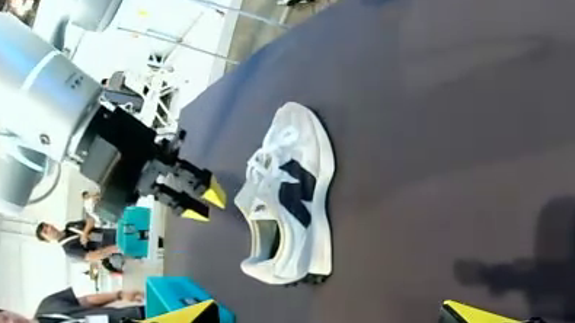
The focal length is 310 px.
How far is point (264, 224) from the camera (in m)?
0.43
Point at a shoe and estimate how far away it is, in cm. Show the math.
Position in the image: (280, 198)
Edges: (239, 192), (326, 194)
Apparent span = sqrt((326 - 239)^2 + (194 - 192)^2) = 87 px
Real span: about 12.7 cm
Distance = focal length * real span / apparent span = 310 * 12.7 / 87 = 45.3 cm
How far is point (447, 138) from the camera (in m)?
0.34
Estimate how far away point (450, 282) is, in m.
0.32
